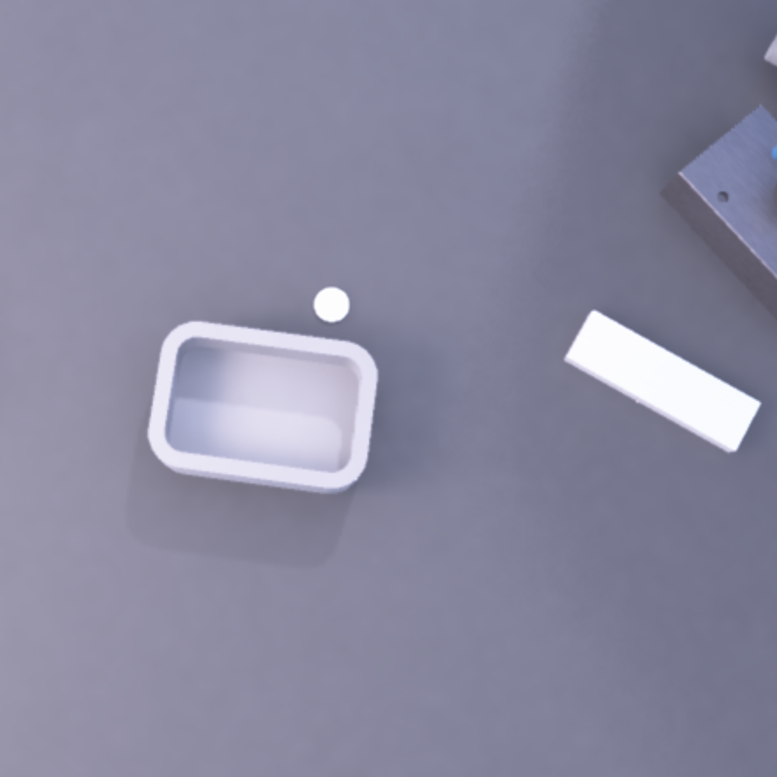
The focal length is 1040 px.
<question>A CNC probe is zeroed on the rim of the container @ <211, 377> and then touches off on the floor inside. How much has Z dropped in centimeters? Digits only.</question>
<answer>2.3</answer>
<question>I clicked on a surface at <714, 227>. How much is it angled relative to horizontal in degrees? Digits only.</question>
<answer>90</answer>
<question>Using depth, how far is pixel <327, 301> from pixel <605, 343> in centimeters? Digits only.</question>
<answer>15.0</answer>
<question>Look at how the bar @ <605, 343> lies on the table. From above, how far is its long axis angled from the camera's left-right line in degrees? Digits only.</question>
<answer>29</answer>
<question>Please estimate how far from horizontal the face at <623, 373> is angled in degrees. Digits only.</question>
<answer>1</answer>
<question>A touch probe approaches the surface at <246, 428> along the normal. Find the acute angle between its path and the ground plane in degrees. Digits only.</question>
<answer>90</answer>
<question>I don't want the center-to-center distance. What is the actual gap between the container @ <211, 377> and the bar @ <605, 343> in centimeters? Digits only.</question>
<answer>10.5</answer>
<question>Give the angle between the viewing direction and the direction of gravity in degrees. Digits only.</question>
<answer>12</answer>
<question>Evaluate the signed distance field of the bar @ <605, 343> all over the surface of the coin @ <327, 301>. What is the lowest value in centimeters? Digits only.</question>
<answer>12.0</answer>
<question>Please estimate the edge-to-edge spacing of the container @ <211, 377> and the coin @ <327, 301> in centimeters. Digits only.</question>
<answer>1.7</answer>
